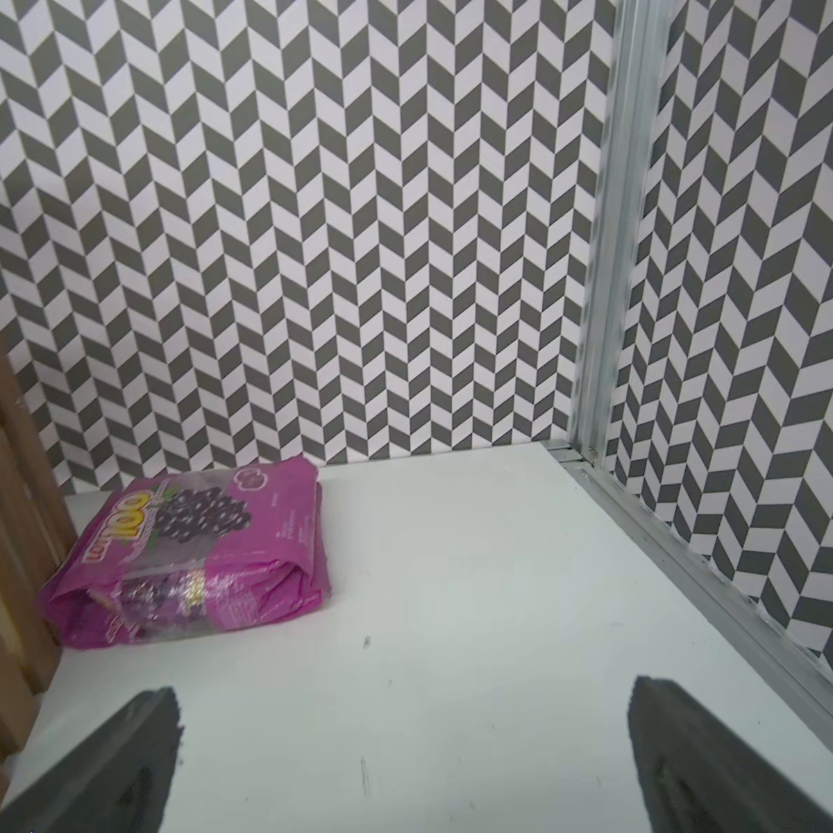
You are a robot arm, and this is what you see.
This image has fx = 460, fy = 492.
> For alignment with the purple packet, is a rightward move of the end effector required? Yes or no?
No
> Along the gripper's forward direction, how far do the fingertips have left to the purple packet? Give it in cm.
16.2
